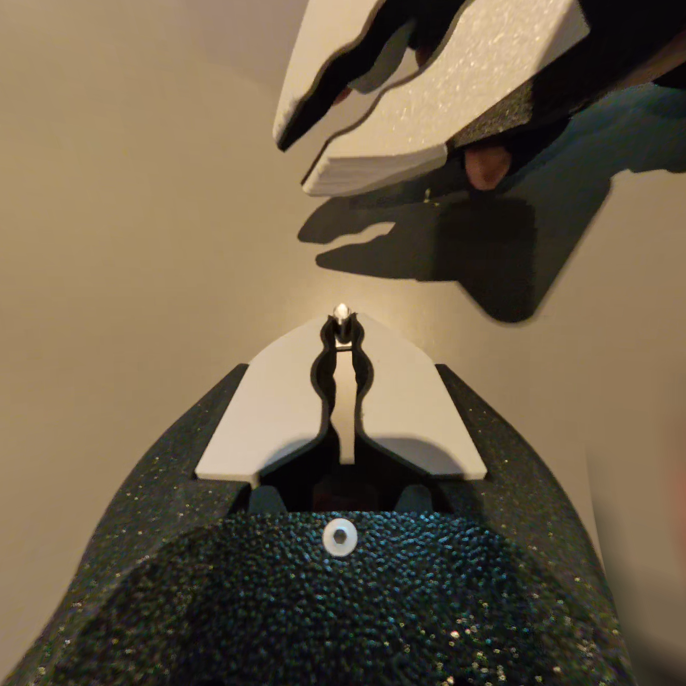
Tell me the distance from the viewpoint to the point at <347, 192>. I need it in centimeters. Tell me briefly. The point at <347, 192> sits 11.4 centimeters from the camera.
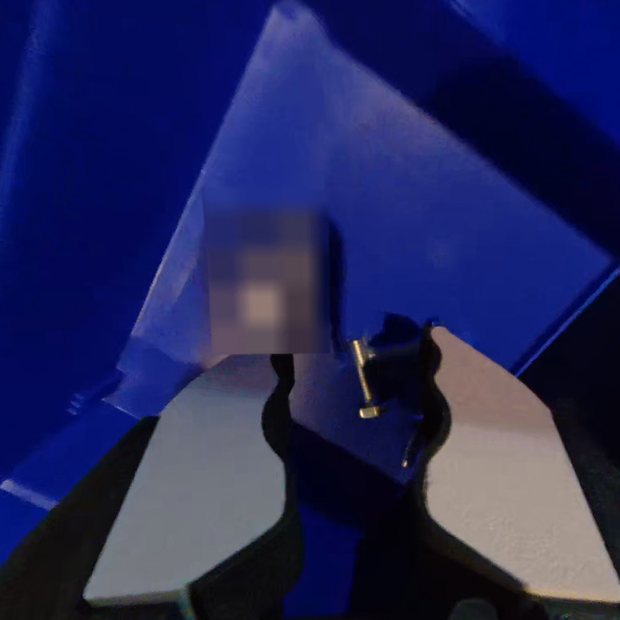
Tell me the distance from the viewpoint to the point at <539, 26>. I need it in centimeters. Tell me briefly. The point at <539, 26> sits 11.2 centimeters from the camera.
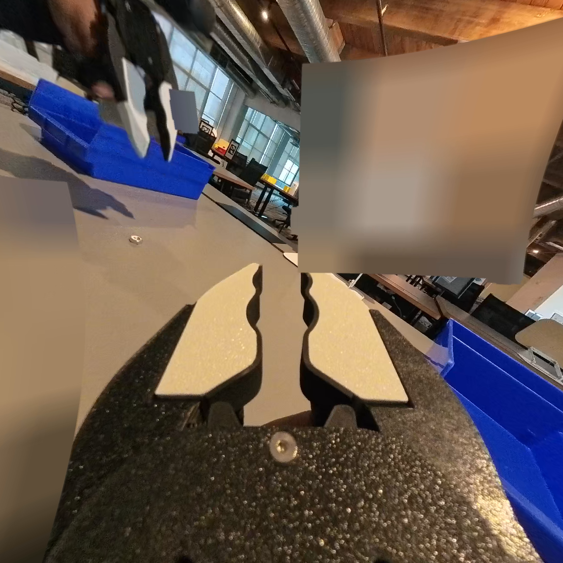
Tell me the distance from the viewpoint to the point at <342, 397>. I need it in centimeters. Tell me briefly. The point at <342, 397> sits 6.4 centimeters from the camera.
